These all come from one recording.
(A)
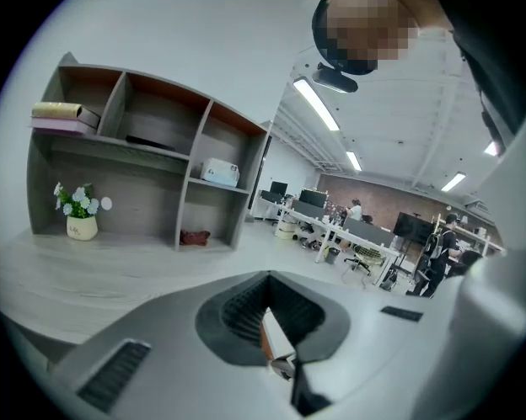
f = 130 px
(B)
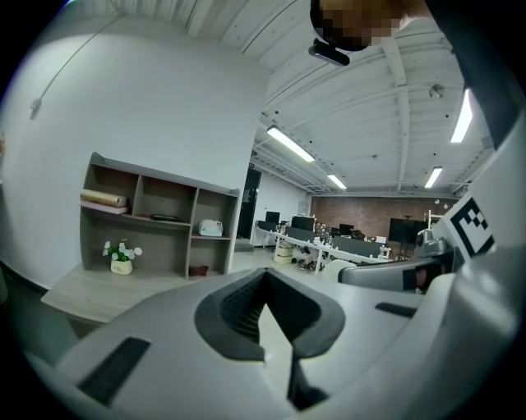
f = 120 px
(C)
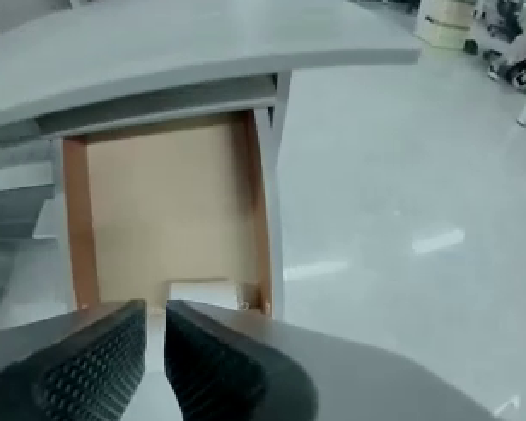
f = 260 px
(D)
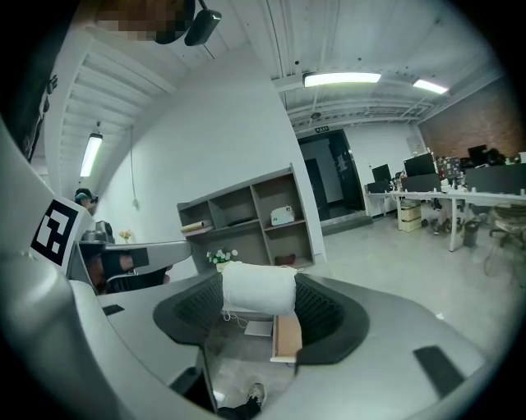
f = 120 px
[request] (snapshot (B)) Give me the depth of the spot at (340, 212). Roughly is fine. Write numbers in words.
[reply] fourteen feet
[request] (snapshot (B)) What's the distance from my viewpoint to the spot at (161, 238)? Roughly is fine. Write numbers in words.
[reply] two feet
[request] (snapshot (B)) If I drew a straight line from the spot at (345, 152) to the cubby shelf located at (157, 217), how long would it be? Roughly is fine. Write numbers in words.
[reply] eleven feet
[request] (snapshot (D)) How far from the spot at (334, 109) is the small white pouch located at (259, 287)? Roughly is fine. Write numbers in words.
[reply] ten feet
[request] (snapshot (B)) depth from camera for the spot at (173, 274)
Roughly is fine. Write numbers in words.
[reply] two feet
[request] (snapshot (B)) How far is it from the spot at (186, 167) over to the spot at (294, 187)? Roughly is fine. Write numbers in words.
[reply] fifteen feet
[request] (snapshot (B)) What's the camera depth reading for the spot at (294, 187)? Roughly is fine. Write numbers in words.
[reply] sixteen feet
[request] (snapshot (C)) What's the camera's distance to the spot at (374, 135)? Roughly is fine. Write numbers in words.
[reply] four feet
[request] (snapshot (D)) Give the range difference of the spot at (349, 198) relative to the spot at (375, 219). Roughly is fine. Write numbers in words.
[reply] two feet
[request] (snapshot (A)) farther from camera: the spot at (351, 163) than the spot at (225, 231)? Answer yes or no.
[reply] yes
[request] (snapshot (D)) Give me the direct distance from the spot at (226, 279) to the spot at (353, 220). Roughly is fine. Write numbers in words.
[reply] eleven feet
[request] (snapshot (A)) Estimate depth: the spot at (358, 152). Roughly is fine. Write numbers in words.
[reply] nine feet
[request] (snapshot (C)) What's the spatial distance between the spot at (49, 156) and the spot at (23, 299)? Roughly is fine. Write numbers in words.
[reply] three feet
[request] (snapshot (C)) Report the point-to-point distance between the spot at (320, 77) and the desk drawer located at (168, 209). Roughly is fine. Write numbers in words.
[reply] five feet
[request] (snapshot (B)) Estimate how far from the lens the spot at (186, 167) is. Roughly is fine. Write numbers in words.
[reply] two feet
